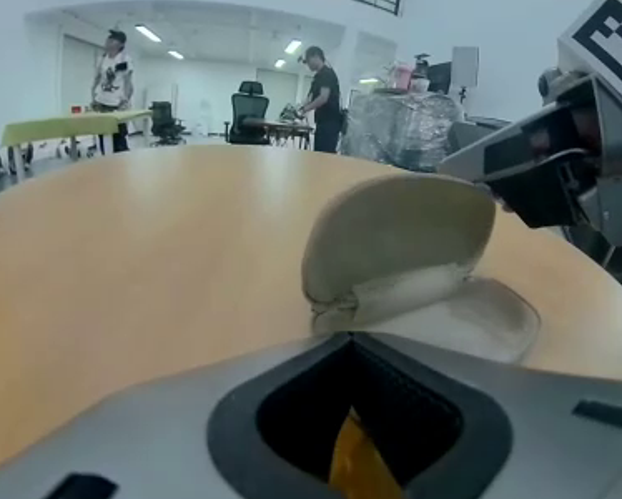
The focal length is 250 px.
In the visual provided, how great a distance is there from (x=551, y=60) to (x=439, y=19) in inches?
65.17

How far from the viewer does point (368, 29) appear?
9.192 ft

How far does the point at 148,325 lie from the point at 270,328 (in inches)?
2.98

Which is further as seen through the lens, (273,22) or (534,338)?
(273,22)

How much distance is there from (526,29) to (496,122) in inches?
45.90

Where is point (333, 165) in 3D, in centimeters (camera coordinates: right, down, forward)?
(5.7, -22.0, 63.2)

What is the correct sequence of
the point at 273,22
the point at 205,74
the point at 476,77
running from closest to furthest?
the point at 476,77 → the point at 273,22 → the point at 205,74

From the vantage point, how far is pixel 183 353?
0.443ft

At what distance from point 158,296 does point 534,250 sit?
47.6 cm

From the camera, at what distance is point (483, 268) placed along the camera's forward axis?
250mm

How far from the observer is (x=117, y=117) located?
149.2 centimetres

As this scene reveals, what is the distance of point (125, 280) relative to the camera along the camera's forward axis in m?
0.17

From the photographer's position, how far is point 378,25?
2778mm

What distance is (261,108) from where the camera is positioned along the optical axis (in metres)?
2.96

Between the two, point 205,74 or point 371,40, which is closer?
point 371,40

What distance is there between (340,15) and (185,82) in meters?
4.18

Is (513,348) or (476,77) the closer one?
(513,348)

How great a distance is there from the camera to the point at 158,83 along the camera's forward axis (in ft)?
16.07

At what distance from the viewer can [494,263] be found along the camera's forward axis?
26.3cm

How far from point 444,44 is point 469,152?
3.31 metres

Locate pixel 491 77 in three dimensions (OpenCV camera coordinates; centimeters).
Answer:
(169.2, -159.8, 165.9)

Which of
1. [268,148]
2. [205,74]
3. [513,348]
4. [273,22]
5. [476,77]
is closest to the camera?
[513,348]

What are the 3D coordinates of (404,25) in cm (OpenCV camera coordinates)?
(130.2, -324.9, 262.3)
